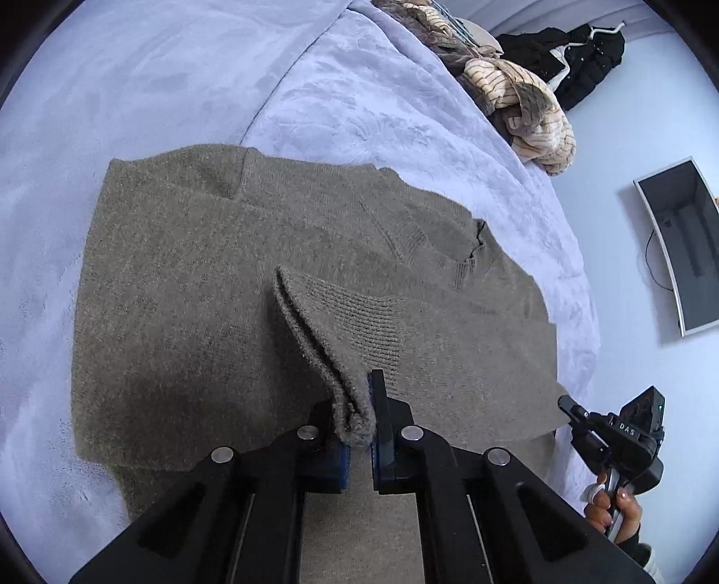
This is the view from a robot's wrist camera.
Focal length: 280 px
what is distance of the point at (551, 117) to the camera
1: 64.6 cm
2: 120.0 cm
3: 34.8 cm

3

How far apart are the point at (551, 117) and the point at (381, 88) in real space, point to point?
1: 74.3 cm
2: 37.3 cm
3: 148.0 cm
4: 294.7 cm

2

The point at (381, 88) is how far from the camera?
1: 51.0 cm
2: 25.7 cm

2

please estimate depth for the point at (408, 447)
1: 13.4 cm
2: 7.2 cm

2

What depth does the camera see the point at (206, 320) at?
1: 11.6 cm
2: 21.9 cm

1

What depth would a depth sensor at the camera report for the point at (359, 214)?
1: 85.5 cm
2: 8.3 cm
3: 39.3 cm
4: 18.1 cm

4

